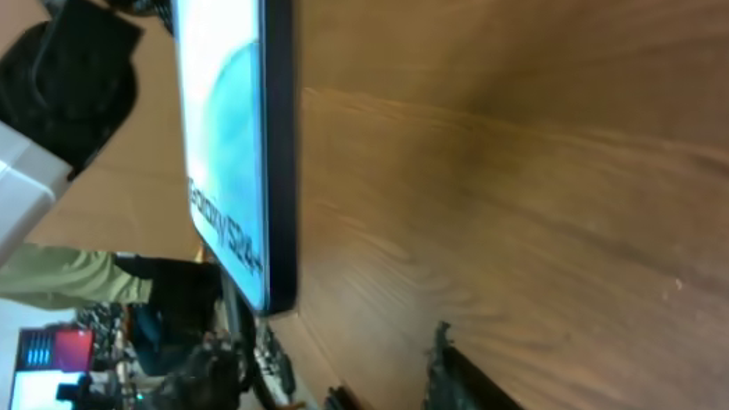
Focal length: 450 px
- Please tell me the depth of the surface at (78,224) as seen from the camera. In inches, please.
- About 28.8 inches.
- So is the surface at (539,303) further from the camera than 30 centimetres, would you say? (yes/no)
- Yes.
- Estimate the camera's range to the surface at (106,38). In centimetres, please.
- About 20.7 centimetres.
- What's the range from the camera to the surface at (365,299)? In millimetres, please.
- About 563 millimetres.
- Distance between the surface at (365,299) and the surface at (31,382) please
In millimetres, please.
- About 2279 millimetres.
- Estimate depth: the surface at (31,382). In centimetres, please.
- About 203.5 centimetres.
